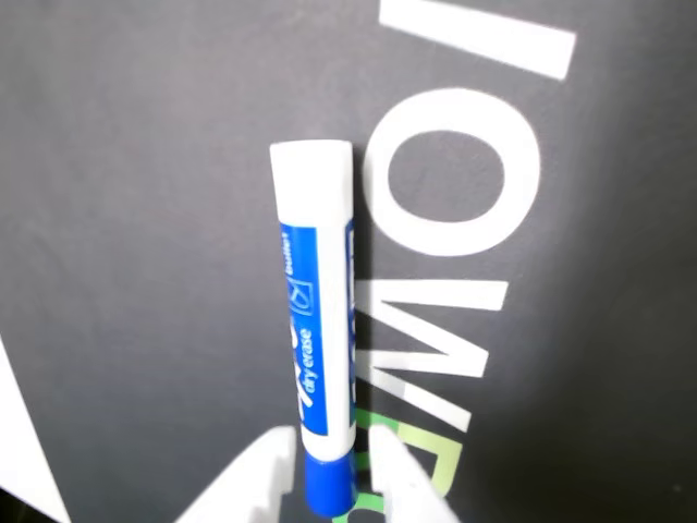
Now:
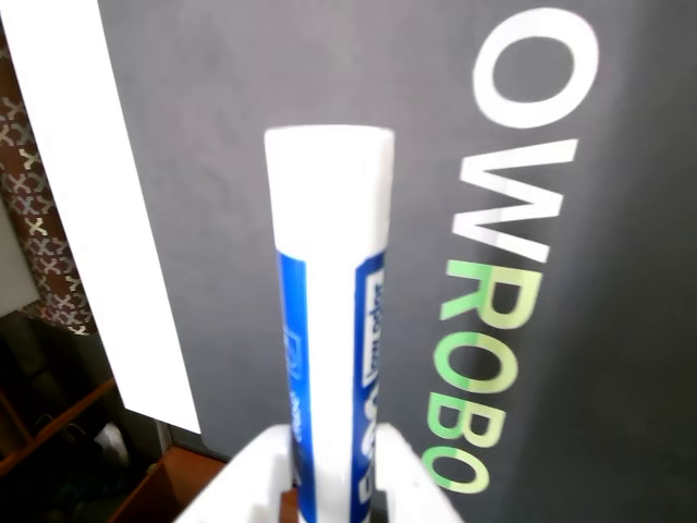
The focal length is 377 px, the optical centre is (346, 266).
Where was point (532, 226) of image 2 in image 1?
[448, 383]
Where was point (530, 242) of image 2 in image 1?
[447, 403]
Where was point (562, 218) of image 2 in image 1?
[487, 381]
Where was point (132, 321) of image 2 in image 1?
out of view
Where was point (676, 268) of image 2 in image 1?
[646, 470]
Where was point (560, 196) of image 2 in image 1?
[484, 353]
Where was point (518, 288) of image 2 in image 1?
[435, 456]
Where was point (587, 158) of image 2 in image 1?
[521, 311]
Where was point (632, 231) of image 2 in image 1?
[586, 414]
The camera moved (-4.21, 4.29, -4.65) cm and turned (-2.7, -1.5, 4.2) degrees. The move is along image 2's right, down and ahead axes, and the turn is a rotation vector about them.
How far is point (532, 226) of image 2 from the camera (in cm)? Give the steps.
Match in image 1: (448, 383)
Lens distortion: small
Without the rotation = (448, 383) rotated by (2.7, 1.5, -4.2) degrees = (465, 357)
Shift in y = 357 − 226 = 131 px
Pixels from centre = 357 − 266 = 91 px
Depth = (focal length × move down − pixels from centre × move ahead) / shift = (377 × 4.29 − 91 × (-4.65)) / 131 = (1617.33 − (-423.15)) / 131 = 2040.48 / 131 = 15.6 cm
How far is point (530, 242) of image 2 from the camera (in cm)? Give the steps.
Match in image 1: (447, 403)
Lens distortion: small
Without the rotation = (447, 403) rotated by (2.7, 1.5, -4.2) degrees = (465, 376)
Shift in y = 376 − 242 = 134 px
Pixels from centre = 376 − 266 = 110 px
Depth = (focal length × move down − pixels from centre × move ahead) / shift = (377 × 4.29 − 110 × (-4.65)) / 134 = (1617.33 − (-511.5)) / 134 = 2128.83 / 134 = 15.9 cm
